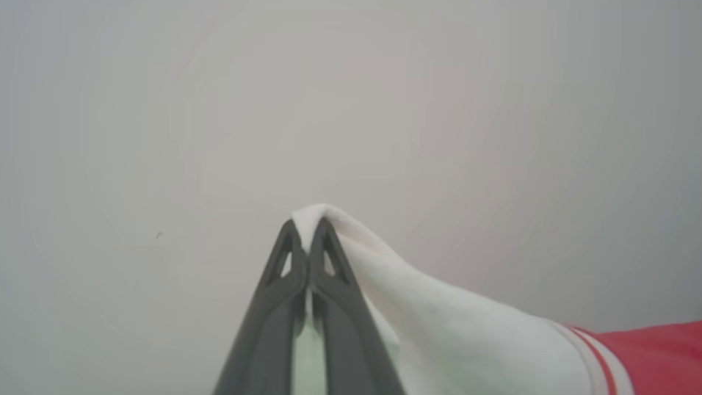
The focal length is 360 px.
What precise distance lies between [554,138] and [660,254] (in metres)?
0.261

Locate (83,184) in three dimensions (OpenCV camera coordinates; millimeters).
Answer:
(-267, -13, 330)

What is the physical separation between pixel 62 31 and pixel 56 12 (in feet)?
0.054

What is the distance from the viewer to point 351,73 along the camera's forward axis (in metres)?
0.349

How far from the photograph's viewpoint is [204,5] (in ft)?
0.989

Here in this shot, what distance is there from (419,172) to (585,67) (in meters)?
0.204

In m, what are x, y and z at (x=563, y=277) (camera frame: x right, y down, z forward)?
(0.277, 0.104, 0.497)

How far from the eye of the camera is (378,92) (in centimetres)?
36.1

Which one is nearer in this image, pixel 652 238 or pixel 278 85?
pixel 278 85

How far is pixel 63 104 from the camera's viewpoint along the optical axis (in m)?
0.302

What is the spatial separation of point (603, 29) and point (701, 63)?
0.141m

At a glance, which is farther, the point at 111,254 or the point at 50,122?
the point at 111,254

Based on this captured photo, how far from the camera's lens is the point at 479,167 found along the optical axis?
16.23 inches

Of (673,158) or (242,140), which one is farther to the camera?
(673,158)

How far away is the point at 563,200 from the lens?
0.451 metres

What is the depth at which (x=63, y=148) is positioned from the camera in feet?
1.033

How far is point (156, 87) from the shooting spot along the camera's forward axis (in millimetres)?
315

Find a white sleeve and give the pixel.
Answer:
(466, 357)
